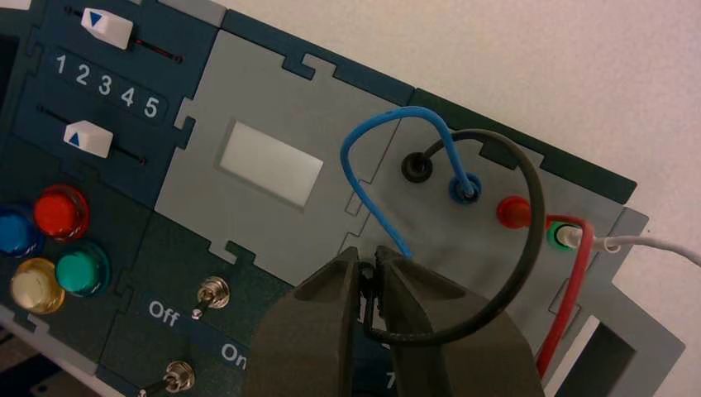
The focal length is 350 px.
What depth does the camera see the black socket at (417,168) at? Tell me briefly. Answer: The black socket at (417,168) sits 15.6 centimetres from the camera.
Distance between the black socket at (417,168) and the spot at (159,327) please
Answer in a sentence. Answer: Taking depth into account, the black socket at (417,168) and the spot at (159,327) are 16.2 centimetres apart.
The spot at (684,280) or the spot at (141,311): which one is nearer the camera? Answer in a sentence. Answer: Of the spot at (684,280) and the spot at (141,311), the lower depth value goes to the spot at (684,280).
Is the spot at (436,105) nearer the camera than the spot at (48,303), or is it the reverse? Answer in a sentence. Answer: Between the spot at (436,105) and the spot at (48,303), the one closer to the camera is the spot at (436,105).
I need the actual distance from the spot at (141,311) to the spot at (436,105), not the on-screen one. Answer in a sentence. Answer: The spot at (436,105) lies at a distance from the spot at (141,311) of about 18.8 centimetres.
